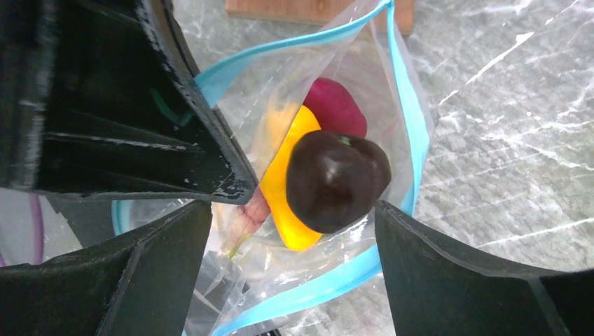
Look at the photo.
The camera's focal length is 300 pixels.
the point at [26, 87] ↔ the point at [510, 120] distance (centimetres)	39.8
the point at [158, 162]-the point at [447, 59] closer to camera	point at [158, 162]
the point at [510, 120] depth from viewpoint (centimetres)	33.4
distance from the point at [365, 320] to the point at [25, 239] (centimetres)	38.8
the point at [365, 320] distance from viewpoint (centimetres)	31.1
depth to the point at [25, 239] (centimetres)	34.1
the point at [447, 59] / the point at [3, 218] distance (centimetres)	54.3
